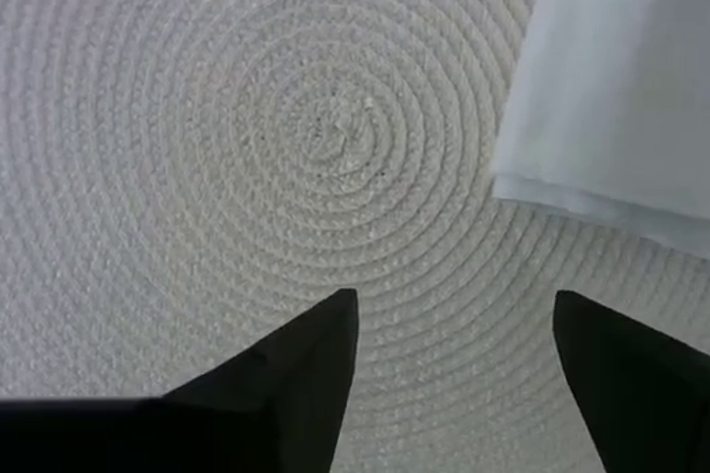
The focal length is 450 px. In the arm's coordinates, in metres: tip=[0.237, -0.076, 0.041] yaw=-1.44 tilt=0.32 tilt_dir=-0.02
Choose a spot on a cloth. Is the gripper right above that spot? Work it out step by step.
Cloth: pixel (676, 132)
Where the gripper would land: (440, 282)
Error right in the image ~ 0.080 m
Error up in the image ~ 0.050 m
Image right, in the arm's axes = (cos(yaw), sin(yaw)) = (cos(-1.44), sin(-1.44)) = (0.130, -0.991)
Image up, in the arm's axes = (-sin(yaw), cos(yaw)) = (0.991, 0.130)
Move = error right * image right + error up * image up = 0.080 * (0.130, -0.991) + 0.050 * (0.991, 0.130) = (0.060, -0.073) m
Goal = tip + move = (0.237, -0.076) + (0.060, -0.073) = (0.297, -0.149) m
Distance to move = sqrt(0.060**2 + (-0.073)**2) = 0.094 m
Lined up (within 0.02 m)? 0.094 >= 0.02, so no
